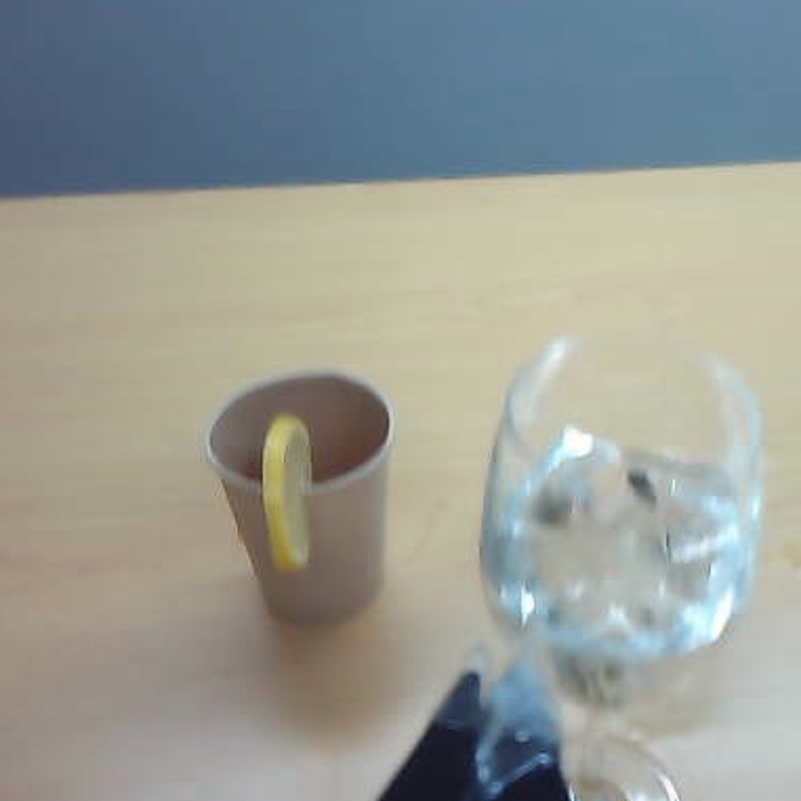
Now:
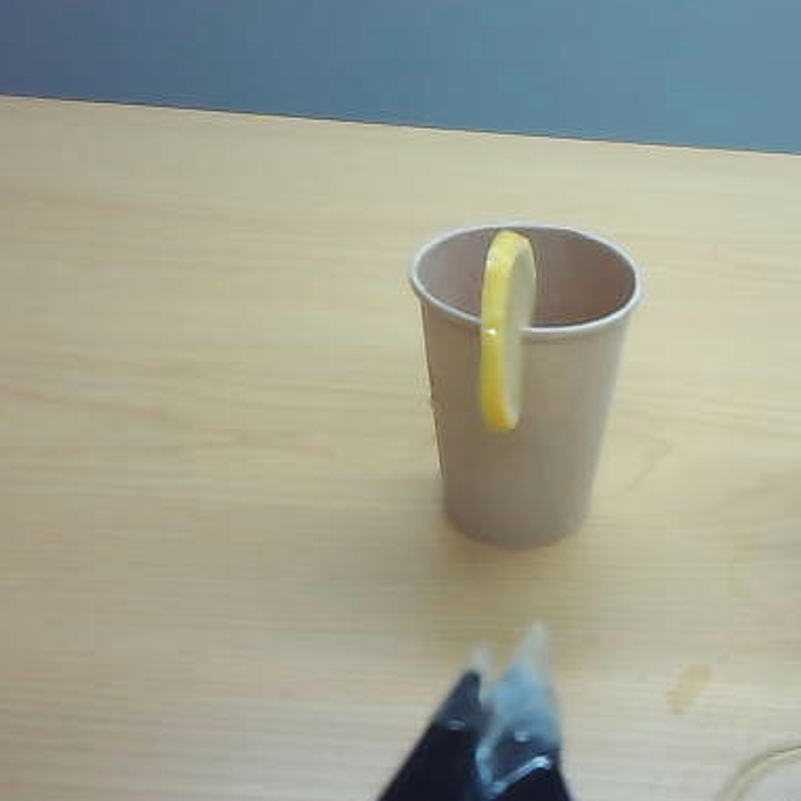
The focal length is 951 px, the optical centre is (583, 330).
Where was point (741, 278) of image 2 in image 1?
[501, 324]
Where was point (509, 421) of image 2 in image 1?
[299, 562]
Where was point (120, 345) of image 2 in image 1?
out of view
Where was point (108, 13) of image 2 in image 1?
out of view
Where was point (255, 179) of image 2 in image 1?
[42, 279]
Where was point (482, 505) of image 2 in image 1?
[294, 602]
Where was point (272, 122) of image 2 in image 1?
[47, 205]
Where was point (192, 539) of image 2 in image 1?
[57, 670]
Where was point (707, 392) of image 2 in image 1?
[475, 448]
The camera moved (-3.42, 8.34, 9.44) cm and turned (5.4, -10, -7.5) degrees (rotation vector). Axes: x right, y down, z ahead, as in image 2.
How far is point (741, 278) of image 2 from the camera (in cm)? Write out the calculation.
Same point in image 1: (501, 324)
Lens distortion: small
Without the rotation = (501, 324) rotated by (-5.4, 10, 7.5) degrees = (663, 414)
Shift in y = 414 − 278 = 136 px
Pixels from centre = 414 − 330 = 84 px
Depth = (focal length × move down − pixels from centre × move ahead) ÷ shift = (951 × 8.34 − 84 × 9.44) ÷ 136 = (7931.34 − 792.96) ÷ 136 = 7138.38 ÷ 136 = 52.5 cm
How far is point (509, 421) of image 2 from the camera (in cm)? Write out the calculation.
Same point in image 1: (299, 562)
Lens distortion: small
Without the rotation = (299, 562) rotated by (-5.4, 10, 7.5) degrees = (434, 620)
Shift in y = 620 − 421 = 199 px
Pixels from centre = 620 − 330 = 290 px
Depth = (focal length × move down − pixels from centre × move ahead) ÷ shift = (951 × 8.34 − 290 × 9.44) ÷ 199 = (7931.34 − 2737.6) ÷ 199 = 5193.74 ÷ 199 = 26.1 cm
